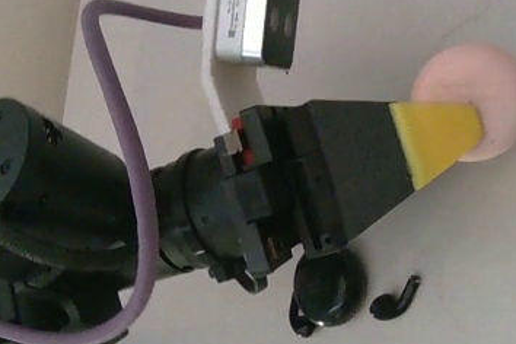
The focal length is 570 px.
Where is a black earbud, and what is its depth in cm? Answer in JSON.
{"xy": [388, 306], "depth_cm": 30.8}
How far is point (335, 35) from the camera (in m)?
0.370
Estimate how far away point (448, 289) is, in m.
0.292
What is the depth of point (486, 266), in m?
0.278
